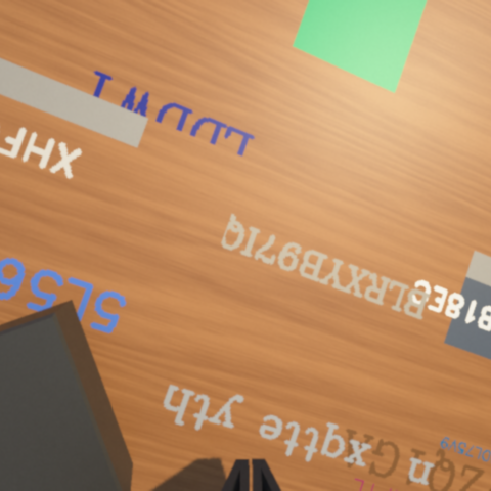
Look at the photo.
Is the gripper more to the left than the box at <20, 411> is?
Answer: No
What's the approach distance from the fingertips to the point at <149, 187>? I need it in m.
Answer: About 0.038 m
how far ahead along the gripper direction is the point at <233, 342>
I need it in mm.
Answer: About 26 mm
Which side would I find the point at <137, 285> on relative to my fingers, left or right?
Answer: Left
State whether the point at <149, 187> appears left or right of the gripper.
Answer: Left
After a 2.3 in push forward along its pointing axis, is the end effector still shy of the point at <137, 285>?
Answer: No
